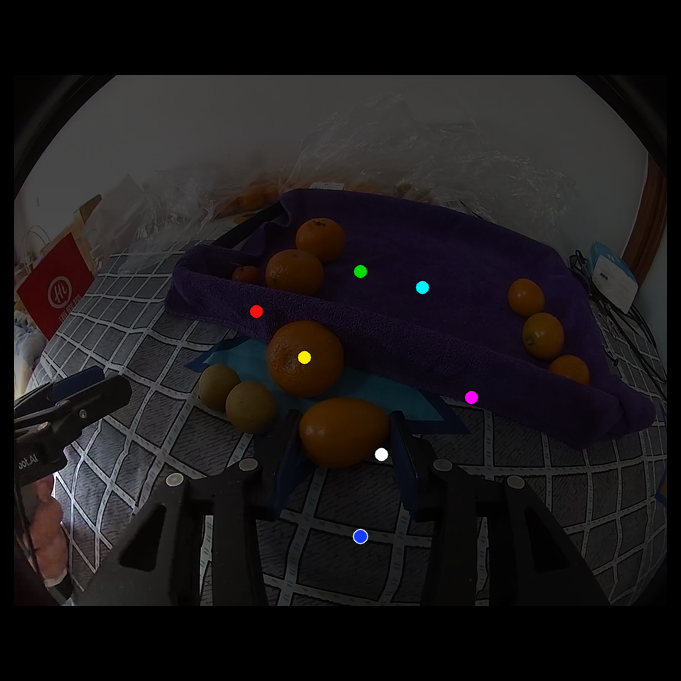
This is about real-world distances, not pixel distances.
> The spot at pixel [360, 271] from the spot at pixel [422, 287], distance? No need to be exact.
Roughly 52 millimetres.
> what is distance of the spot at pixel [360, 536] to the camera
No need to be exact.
It's roughly 89 millimetres from the lens.
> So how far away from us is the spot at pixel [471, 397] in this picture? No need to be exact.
Estimated at 125 millimetres.
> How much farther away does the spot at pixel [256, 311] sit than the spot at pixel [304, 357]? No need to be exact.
Roughly 26 millimetres.
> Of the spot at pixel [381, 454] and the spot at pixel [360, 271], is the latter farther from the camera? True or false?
true
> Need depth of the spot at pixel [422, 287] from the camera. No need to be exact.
The spot at pixel [422, 287] sits about 187 millimetres away.
